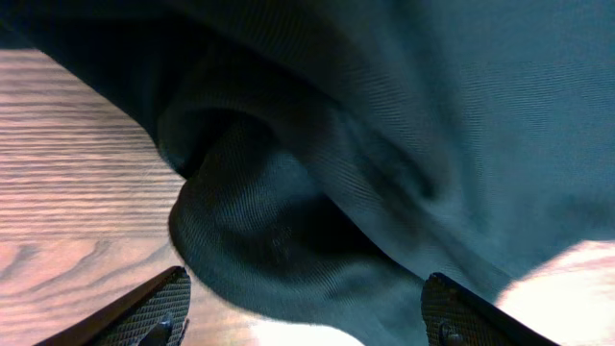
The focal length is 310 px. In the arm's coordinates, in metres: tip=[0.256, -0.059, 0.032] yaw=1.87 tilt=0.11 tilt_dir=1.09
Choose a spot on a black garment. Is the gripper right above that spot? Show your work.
Black garment: pixel (382, 131)
Where the gripper would land: (304, 268)
Gap right in the picture ≈ 0.029 m
Gap up in the picture ≈ 0.035 m
Picture right, in the arm's axes = (cos(yaw), sin(yaw)) = (cos(1.87), sin(1.87)) = (-0.295, 0.956)
Picture up, in the arm's axes = (-sin(yaw), cos(yaw)) = (-0.956, -0.295)
Move = gap right · picture right + gap up · picture up = 0.029 · (-0.295, 0.956) + 0.035 · (-0.956, -0.295) = (-0.042, 0.017) m
Target = tip + move = (0.256, -0.059) + (-0.042, 0.017) = (0.214, -0.042) m
Distance to move = √((-0.042)² + 0.017²) = 0.045 m
Lined up (within 0.02 m)? 0.045 ≥ 0.02, so no
